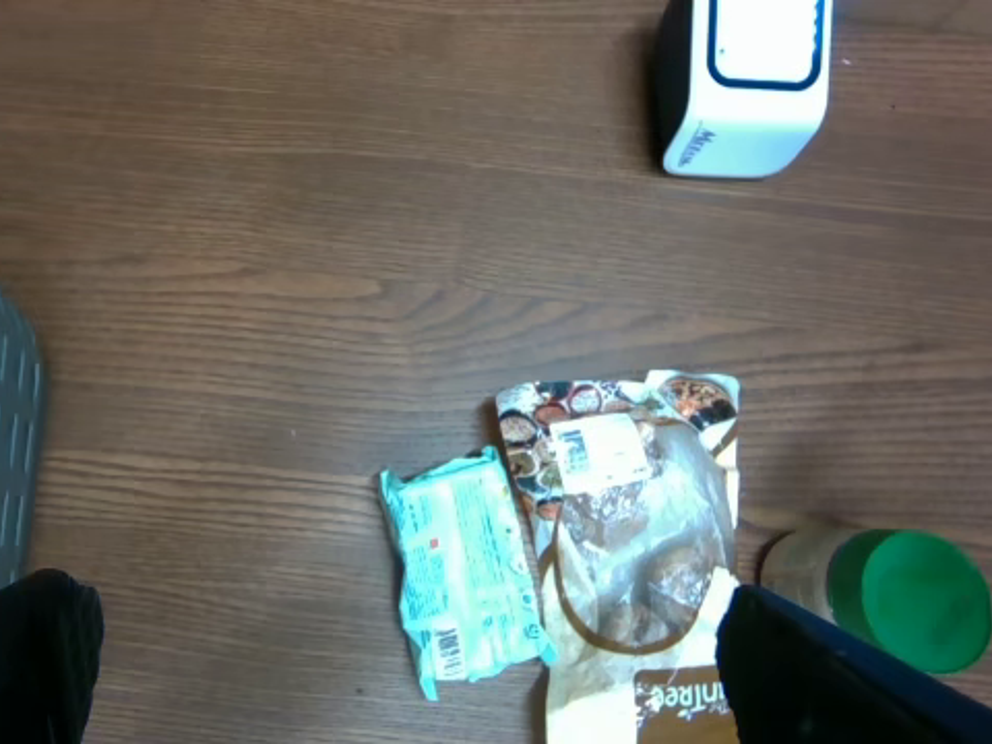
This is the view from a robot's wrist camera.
[request] If the green-lidded jar were pulled directly toward the teal snack packet at 470,616, would it move to the right or left in the image?
(1) right
(2) left
[reply] 2
[request] In the camera image, is it false that the green-lidded jar isn't on the teal snack packet at 470,616's left?
(1) no
(2) yes
[reply] 1
